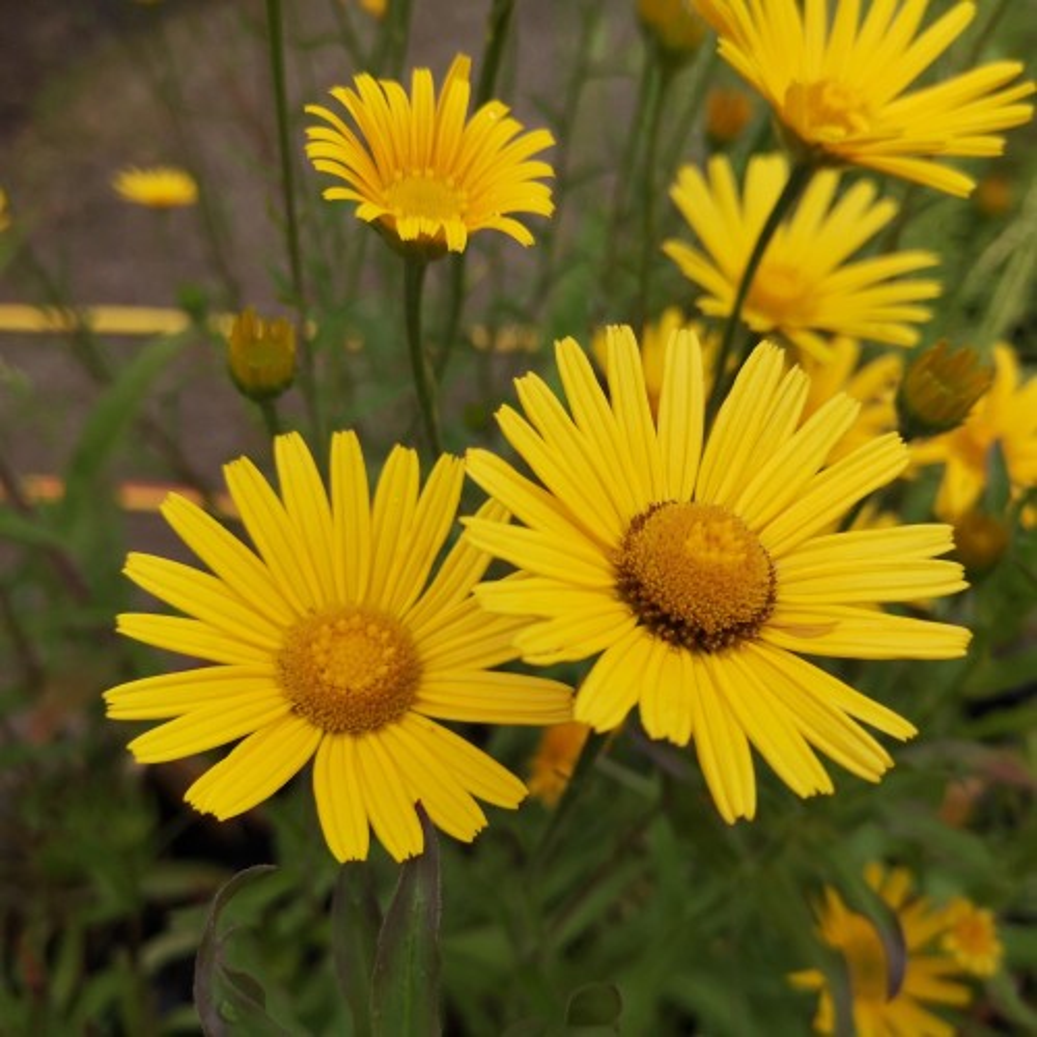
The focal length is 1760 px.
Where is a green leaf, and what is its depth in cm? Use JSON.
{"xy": [113, 422], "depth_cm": 24.5}
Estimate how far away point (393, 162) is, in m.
0.174
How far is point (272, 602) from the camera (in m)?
0.168
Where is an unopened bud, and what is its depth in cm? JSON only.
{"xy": [940, 390], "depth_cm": 18.6}
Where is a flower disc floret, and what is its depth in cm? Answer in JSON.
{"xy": [695, 575], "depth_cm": 15.6}
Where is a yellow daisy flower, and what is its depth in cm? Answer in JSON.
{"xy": [708, 561], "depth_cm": 15.7}
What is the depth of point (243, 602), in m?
0.167
